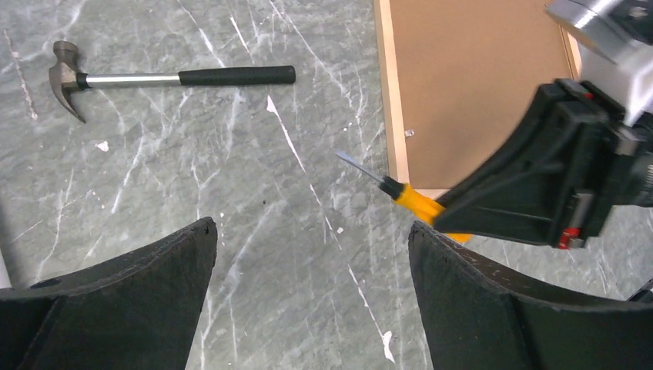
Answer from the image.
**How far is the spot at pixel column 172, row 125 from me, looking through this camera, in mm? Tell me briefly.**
353 mm.

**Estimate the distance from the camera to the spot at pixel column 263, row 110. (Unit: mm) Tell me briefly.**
Maybe 382 mm.

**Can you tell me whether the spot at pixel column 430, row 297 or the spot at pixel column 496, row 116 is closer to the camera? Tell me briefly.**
The spot at pixel column 430, row 297 is nearer.

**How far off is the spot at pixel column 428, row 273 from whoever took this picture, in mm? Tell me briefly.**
Depth: 119 mm.

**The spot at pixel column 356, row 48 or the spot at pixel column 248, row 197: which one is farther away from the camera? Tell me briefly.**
That would be the spot at pixel column 356, row 48.

